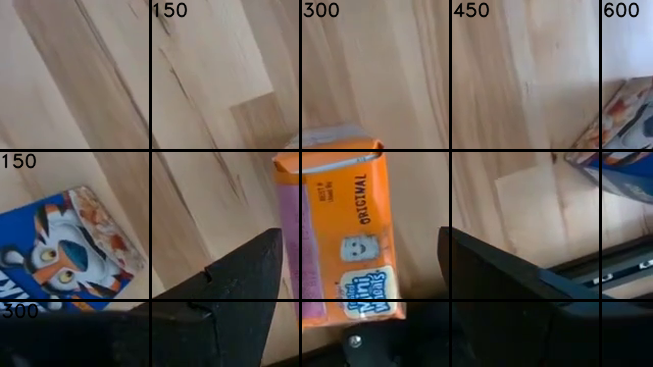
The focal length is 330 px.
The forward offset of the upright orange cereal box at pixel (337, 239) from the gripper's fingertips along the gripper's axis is 8mm.
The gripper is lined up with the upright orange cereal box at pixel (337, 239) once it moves 9mm to the left and 5mm down.
